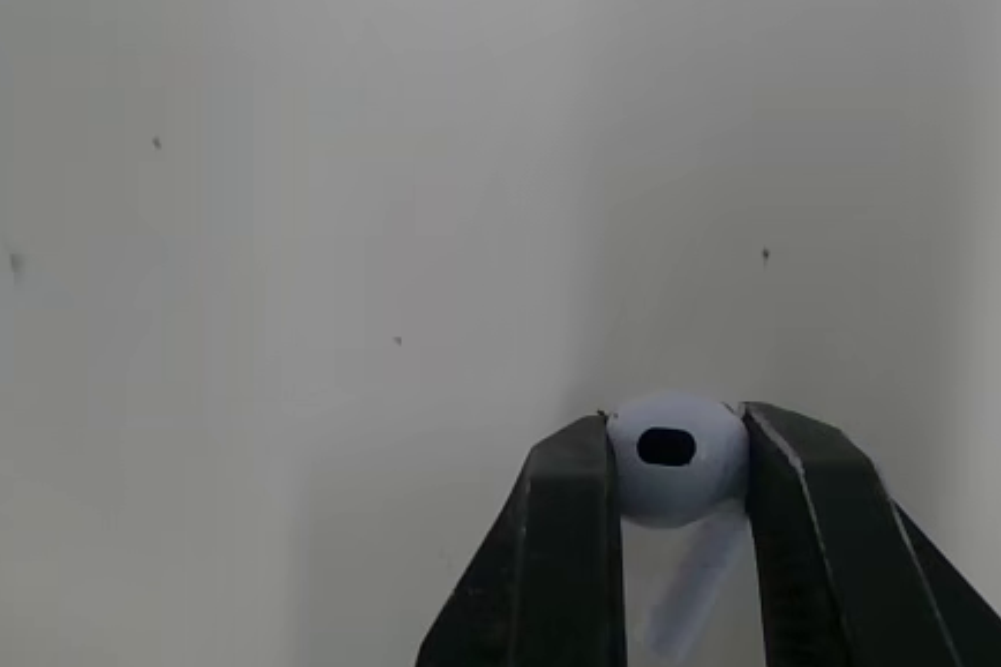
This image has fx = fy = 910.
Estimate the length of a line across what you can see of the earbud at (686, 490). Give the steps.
Actual size ≈ 2.7 cm
Edge pixels: (670, 393), (707, 618)
Size in the image = √((707 - 670)² + (618 - 393)²) = 228 px
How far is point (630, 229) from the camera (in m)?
0.105
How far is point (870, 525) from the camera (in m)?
0.072
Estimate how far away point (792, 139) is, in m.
0.105
